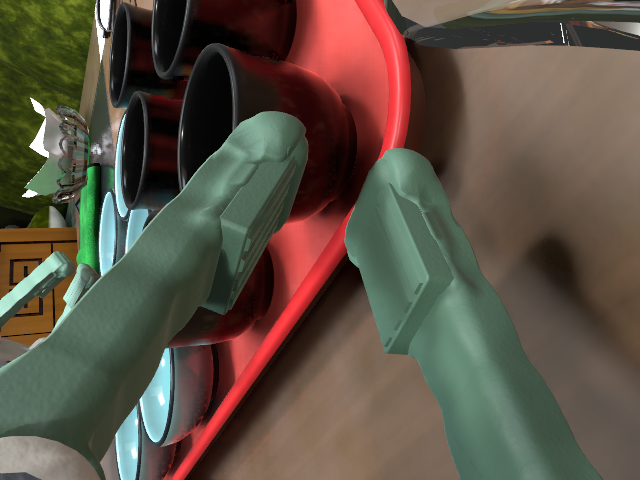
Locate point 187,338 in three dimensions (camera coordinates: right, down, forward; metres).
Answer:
(-0.057, 0.042, 0.243)

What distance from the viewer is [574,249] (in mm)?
131

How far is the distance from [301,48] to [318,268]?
0.108m

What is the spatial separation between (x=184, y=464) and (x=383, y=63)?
24.4 centimetres

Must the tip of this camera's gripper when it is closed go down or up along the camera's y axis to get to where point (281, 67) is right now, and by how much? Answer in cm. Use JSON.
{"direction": "up", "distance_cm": 4.4}

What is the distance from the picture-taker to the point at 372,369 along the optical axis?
198mm

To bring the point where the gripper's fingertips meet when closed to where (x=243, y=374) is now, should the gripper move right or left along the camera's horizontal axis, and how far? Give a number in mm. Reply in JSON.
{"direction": "left", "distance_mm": 35}

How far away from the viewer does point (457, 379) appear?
0.319 ft

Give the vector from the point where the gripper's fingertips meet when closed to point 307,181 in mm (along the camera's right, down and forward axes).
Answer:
(-6, -6, 53)

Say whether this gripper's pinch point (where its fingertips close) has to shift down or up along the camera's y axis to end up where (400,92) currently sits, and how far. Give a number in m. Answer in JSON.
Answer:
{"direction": "up", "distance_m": 0.028}

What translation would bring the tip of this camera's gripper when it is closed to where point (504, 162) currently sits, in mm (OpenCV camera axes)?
(47, -7, 15)

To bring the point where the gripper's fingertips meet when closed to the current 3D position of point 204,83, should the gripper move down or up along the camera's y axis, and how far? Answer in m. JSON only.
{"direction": "up", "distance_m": 0.045}

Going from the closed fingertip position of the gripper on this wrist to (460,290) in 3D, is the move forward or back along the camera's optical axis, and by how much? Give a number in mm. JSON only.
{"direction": "back", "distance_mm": 33}

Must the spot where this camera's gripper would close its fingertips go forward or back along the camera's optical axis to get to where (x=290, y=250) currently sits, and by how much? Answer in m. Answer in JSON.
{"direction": "forward", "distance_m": 0.115}

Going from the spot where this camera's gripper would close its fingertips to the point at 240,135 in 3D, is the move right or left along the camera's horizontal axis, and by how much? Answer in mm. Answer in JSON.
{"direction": "left", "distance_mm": 18}

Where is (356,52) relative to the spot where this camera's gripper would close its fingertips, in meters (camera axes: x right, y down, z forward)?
(0.011, -0.056, 0.073)

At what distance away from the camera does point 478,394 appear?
0.294ft

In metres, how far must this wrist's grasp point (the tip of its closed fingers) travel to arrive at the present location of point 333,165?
0.058

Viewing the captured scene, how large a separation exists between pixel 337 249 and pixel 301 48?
0.108 m

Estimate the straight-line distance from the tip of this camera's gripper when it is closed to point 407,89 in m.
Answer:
0.042
